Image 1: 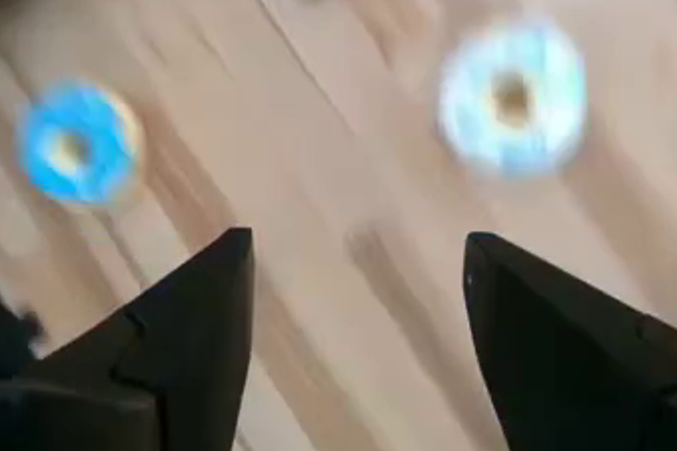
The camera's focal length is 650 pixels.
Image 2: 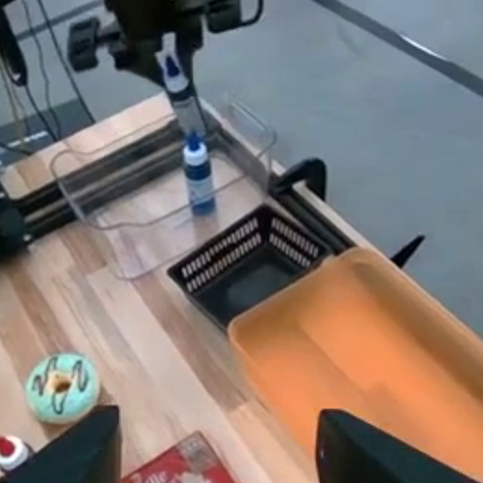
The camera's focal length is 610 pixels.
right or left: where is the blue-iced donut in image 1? right
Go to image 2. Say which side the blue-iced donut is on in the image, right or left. left
